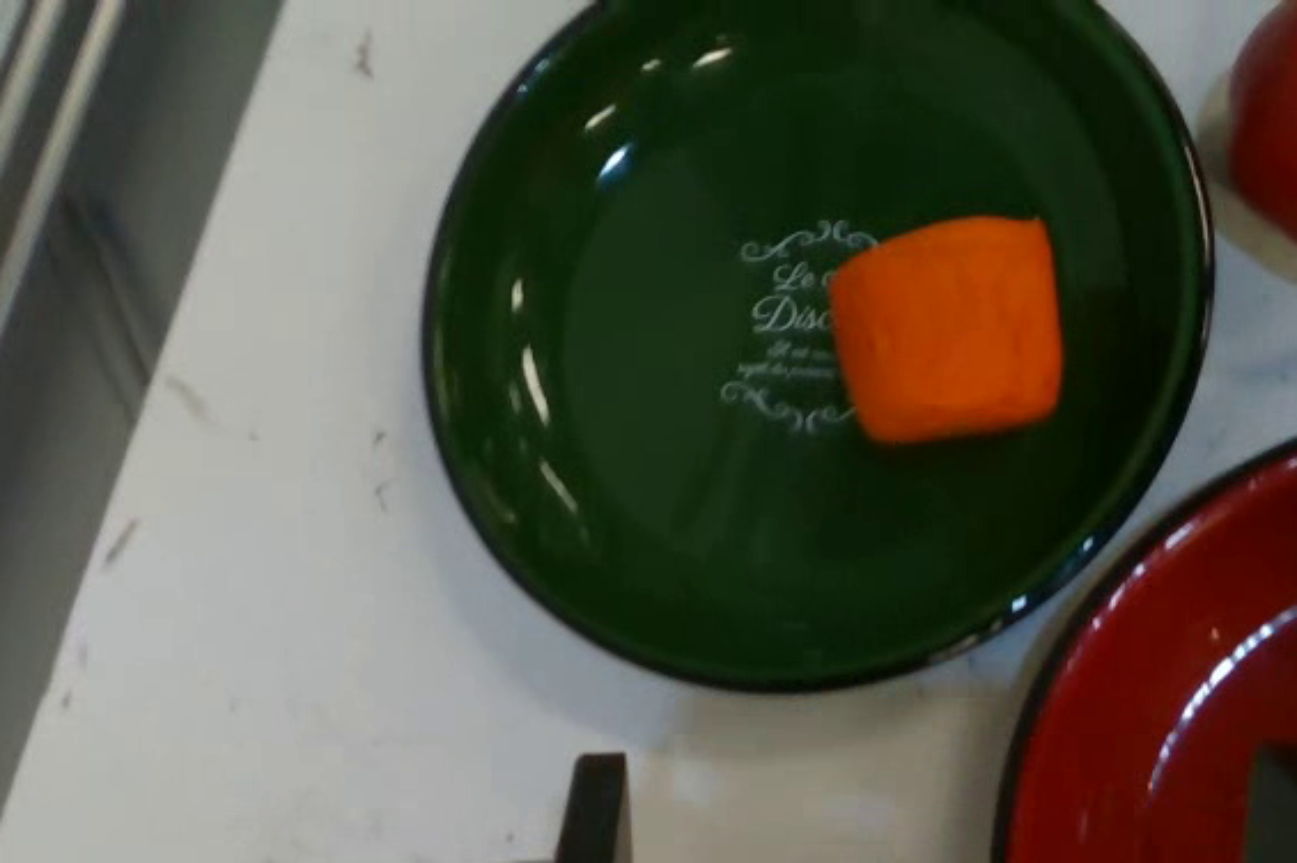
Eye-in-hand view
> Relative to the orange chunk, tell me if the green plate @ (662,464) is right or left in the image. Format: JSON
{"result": "left"}
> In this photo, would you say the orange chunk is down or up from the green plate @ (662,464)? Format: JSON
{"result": "up"}
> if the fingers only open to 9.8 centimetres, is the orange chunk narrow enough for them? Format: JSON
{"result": true}
